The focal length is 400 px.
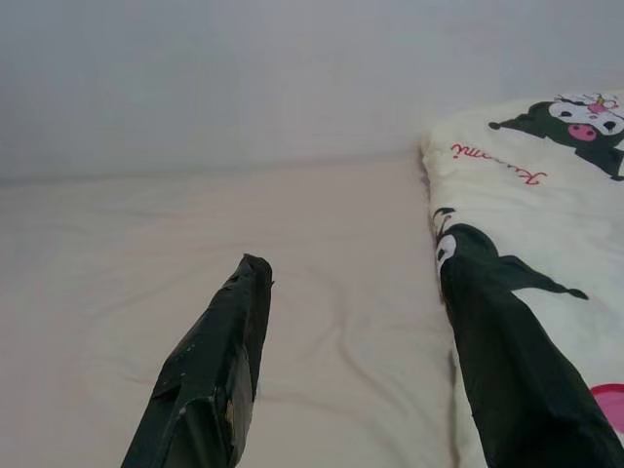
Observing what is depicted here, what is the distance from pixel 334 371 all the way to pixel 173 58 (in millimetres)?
728

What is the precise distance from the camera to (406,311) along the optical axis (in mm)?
479

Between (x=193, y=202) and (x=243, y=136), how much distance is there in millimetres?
196

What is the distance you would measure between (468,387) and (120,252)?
76.1 centimetres

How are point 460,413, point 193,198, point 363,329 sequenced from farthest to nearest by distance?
point 193,198, point 363,329, point 460,413

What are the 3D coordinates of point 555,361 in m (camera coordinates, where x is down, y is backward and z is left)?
(0.021, -0.066, -0.040)

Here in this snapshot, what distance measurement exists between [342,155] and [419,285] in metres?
0.459

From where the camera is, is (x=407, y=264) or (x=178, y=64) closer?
(x=407, y=264)

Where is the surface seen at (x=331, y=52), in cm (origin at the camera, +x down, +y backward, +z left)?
(-36.7, -80.5, -3.5)

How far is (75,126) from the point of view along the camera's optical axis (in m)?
0.927

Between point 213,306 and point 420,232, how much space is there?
568 millimetres

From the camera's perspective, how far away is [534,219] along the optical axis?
0.501 m

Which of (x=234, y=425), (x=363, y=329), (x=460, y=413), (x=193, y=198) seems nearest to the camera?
(x=234, y=425)

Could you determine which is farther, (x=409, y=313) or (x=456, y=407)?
(x=409, y=313)

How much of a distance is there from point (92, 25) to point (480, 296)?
0.988m

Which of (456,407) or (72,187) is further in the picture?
(72,187)

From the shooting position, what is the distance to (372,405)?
1.253 ft

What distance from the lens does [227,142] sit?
909 millimetres

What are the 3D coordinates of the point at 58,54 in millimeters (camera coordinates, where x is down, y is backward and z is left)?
(-385, -850, 551)

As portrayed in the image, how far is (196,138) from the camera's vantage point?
0.911m

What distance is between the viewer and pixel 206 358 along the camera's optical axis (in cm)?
6.6

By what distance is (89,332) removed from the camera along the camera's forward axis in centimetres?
52.5

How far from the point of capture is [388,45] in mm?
796
